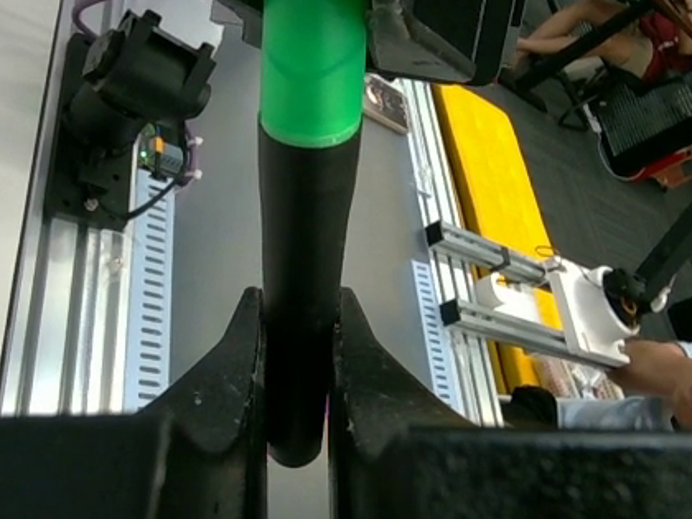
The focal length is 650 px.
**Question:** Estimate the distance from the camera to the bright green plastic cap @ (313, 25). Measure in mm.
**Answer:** Somewhere near 83 millimeters.

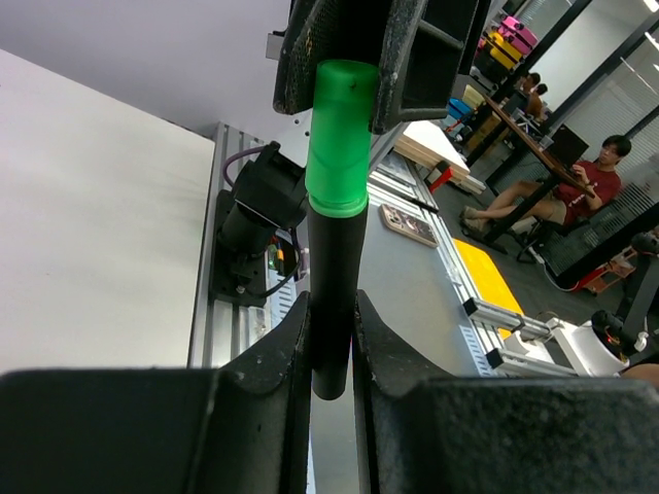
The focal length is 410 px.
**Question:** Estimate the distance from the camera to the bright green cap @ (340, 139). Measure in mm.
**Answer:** Somewhere near 87 millimeters.

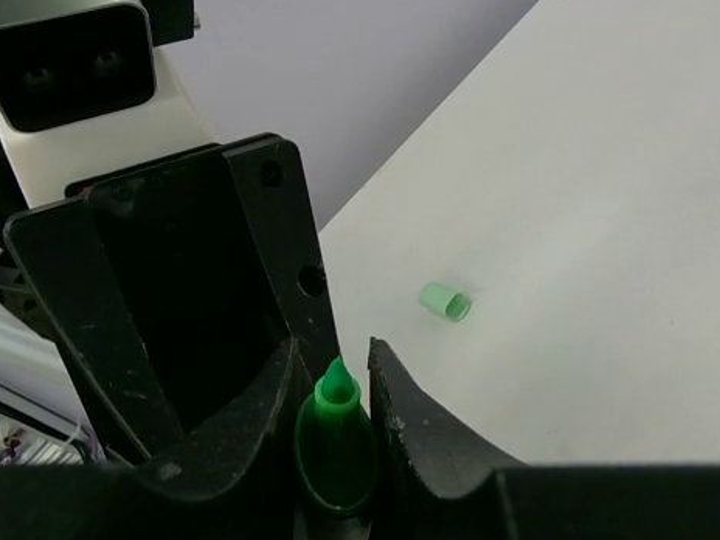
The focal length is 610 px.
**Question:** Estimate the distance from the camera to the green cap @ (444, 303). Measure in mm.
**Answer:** Somewhere near 496 millimeters.

